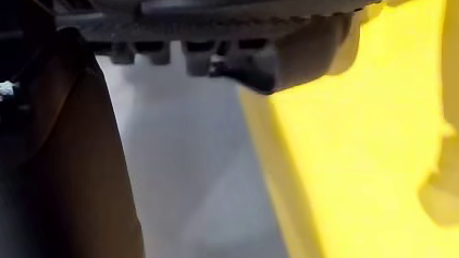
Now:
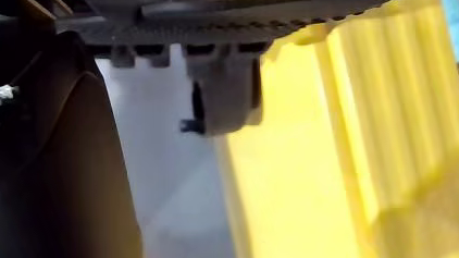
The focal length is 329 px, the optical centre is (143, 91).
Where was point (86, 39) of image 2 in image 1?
on the gripper
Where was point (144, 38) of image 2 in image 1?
on the gripper
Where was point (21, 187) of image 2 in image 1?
on the gripper
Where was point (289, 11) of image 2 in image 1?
on the gripper
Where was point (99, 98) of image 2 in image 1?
on the gripper
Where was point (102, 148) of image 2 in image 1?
on the gripper
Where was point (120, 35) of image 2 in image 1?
on the gripper
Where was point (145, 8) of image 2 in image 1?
on the gripper
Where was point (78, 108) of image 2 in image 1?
on the gripper
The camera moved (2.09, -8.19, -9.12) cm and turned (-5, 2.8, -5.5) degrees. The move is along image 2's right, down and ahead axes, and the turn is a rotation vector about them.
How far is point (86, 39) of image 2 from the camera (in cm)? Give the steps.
In image 1: it moves with the camera, so can't triangulate
Estimated depth ≈ 9.1 cm
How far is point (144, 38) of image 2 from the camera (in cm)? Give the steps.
In image 1: it moves with the camera, so can't triangulate
Estimated depth ≈ 8.9 cm
